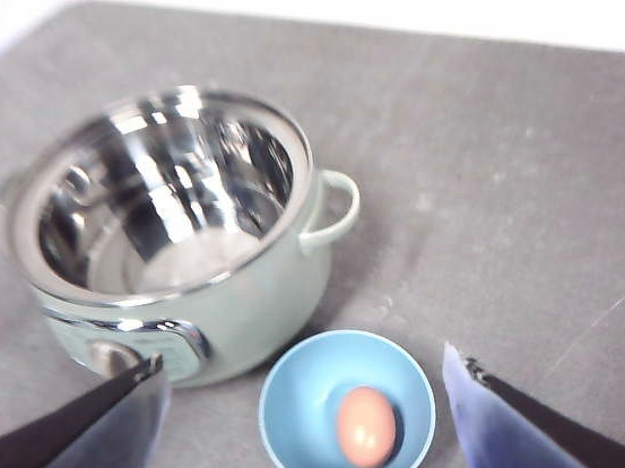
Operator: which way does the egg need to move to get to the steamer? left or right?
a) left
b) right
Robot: a)
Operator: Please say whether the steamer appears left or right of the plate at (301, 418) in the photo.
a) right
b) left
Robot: b)
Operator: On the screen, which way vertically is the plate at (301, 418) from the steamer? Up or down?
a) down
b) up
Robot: a)
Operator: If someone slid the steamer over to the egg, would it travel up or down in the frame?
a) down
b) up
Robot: a)
